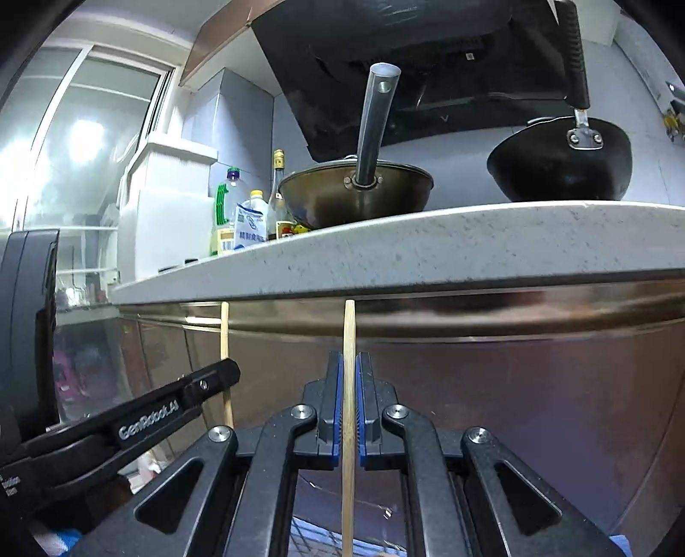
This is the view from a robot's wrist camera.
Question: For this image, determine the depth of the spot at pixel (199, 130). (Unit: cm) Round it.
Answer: Around 70 cm

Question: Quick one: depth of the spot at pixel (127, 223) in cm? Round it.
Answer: Around 46 cm

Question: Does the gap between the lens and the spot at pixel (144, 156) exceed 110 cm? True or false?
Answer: False

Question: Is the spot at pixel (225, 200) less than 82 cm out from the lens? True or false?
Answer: True

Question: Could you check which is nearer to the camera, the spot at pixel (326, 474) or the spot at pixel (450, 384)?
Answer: The spot at pixel (450, 384)

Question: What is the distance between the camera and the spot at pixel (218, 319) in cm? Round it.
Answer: Around 27 cm

